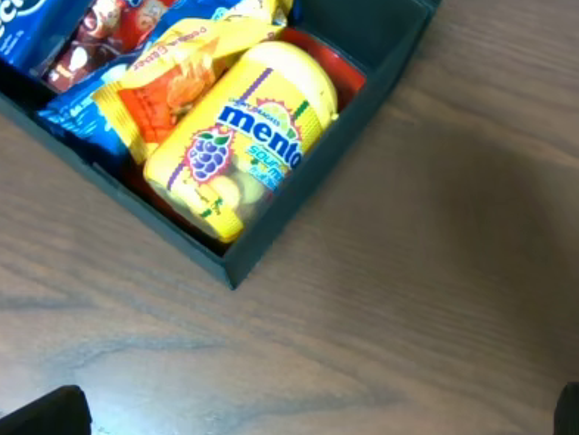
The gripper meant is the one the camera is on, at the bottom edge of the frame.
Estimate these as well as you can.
To aim the arm at the yellow lid seen at (276, 55), jog it 22 millimetres left and 59 millimetres up.
For the fingertips to be even with the yellow lid seen at (276, 55), the arm must advance 195 millimetres.
To face the yellow packet seen at (145, 102) head-on, the hand should translate 89 millimetres left and 37 millimetres up.
